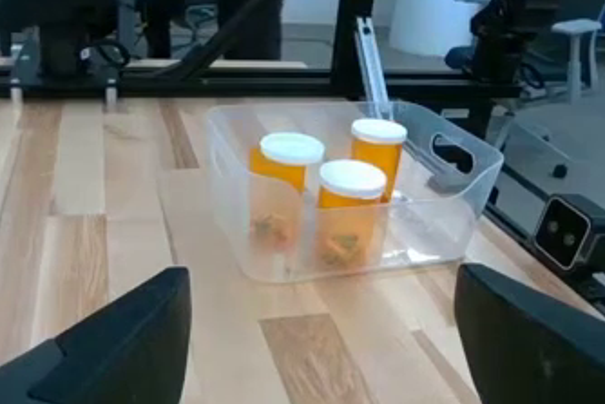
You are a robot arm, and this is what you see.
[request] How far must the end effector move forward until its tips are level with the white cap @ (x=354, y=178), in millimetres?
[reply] About 279 mm.
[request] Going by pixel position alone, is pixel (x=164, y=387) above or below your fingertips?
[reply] Pixel (x=164, y=387) appears below the fingertips in the shot.
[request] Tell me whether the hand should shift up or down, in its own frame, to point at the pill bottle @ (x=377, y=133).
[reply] Move the gripper down.
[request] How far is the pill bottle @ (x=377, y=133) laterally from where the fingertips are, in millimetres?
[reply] Just about 63 mm to the right.
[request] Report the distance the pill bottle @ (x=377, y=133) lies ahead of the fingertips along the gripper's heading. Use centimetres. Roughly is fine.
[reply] Roughly 33 cm.
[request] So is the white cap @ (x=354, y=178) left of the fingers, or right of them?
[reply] Right for the white cap @ (x=354, y=178).
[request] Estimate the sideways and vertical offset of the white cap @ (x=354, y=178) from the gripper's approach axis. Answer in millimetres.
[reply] It's 41 mm to the right and 72 mm down.
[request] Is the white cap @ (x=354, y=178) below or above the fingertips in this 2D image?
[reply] The white cap @ (x=354, y=178) appears above the fingertips in the 2D image.
